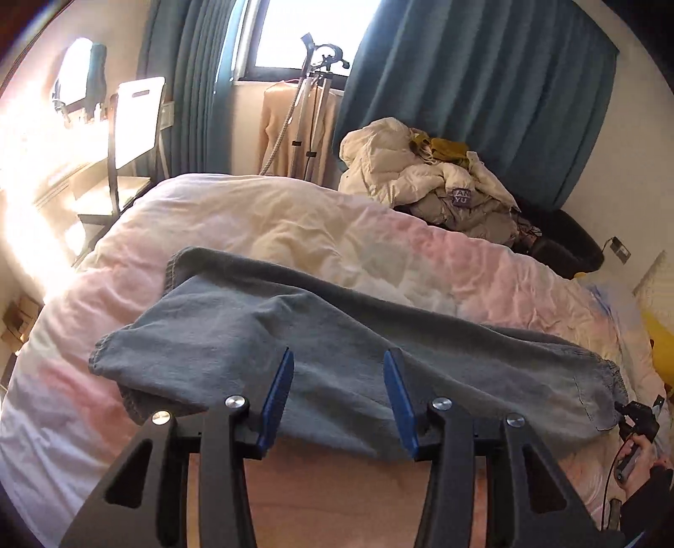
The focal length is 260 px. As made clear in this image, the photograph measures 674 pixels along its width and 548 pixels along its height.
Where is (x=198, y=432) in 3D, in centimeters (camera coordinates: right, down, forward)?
(-4.5, 4.7, 6.5)

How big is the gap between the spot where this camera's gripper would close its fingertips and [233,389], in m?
0.094

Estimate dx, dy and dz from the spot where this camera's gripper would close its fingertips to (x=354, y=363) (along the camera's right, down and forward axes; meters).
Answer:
(0.019, 0.040, 0.117)

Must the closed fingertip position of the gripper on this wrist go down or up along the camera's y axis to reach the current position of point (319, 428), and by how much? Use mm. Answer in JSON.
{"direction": "down", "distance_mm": 77}

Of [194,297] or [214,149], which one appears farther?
[214,149]

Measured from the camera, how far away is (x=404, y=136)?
1042 millimetres

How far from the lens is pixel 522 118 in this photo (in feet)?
3.165

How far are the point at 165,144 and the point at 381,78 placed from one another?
51.02 inches

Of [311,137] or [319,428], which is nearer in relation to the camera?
[319,428]

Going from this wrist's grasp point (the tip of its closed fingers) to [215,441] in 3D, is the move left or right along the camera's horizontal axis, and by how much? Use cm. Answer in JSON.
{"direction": "left", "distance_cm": 3.4}

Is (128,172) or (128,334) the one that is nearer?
(128,334)

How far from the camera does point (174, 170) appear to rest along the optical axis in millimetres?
1302

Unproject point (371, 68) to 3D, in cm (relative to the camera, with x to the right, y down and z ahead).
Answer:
(18.0, -111.0, 95.0)

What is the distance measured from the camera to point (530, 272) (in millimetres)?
554

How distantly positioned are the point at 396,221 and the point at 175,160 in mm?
1526

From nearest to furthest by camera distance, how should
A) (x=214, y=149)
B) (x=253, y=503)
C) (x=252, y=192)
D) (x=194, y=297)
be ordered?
(x=253, y=503)
(x=194, y=297)
(x=252, y=192)
(x=214, y=149)

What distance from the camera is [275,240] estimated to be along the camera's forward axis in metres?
0.378

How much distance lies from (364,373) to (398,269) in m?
0.236

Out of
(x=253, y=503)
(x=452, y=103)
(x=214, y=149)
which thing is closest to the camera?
(x=253, y=503)

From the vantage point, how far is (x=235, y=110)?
46.11 inches

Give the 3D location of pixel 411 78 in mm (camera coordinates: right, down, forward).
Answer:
(394, -1092, 976)

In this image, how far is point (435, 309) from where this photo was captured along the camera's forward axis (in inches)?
15.77

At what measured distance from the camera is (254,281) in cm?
29.8

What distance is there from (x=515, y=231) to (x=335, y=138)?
1.083 meters

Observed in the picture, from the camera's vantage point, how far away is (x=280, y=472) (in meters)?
0.184

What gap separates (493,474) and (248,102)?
1641mm

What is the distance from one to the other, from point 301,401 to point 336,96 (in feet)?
4.655
